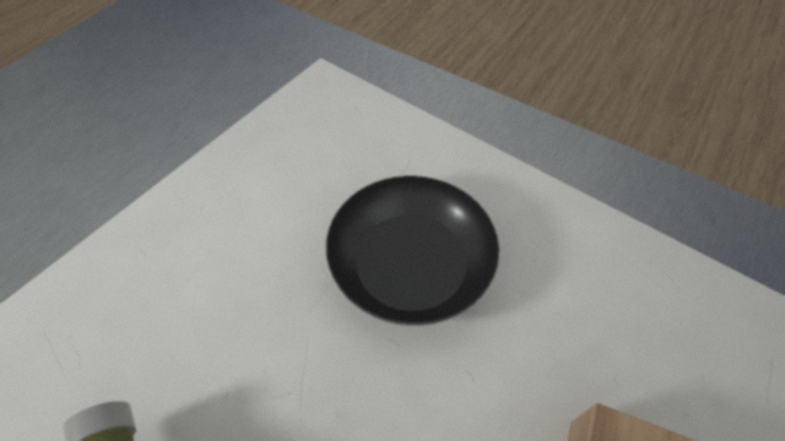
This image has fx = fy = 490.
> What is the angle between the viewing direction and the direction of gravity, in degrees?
34
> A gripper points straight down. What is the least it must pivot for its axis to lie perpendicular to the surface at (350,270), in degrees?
37
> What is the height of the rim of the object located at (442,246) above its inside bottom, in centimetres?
2.2
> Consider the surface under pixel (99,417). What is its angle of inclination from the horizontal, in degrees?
25
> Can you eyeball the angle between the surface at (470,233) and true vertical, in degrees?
48
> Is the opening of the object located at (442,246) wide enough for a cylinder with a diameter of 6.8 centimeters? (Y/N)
Y.
